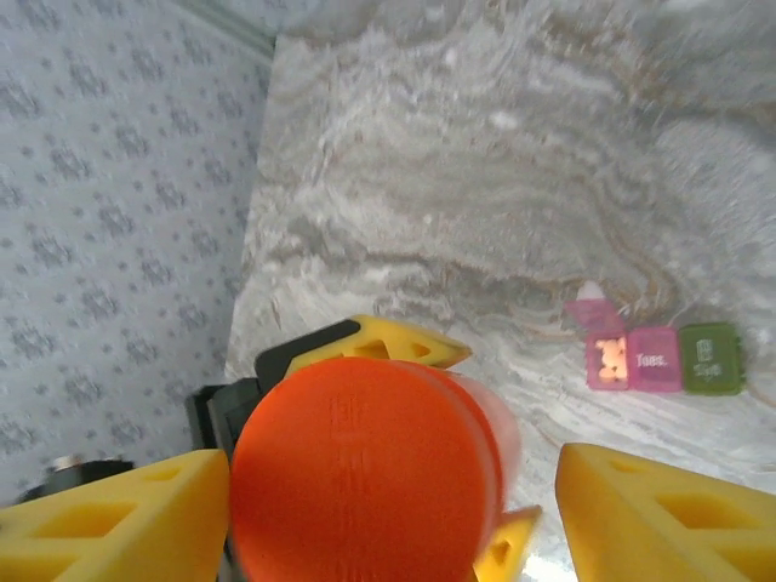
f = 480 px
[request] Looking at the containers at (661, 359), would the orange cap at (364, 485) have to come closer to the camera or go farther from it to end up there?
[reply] farther
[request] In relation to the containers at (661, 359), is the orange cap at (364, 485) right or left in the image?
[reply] left
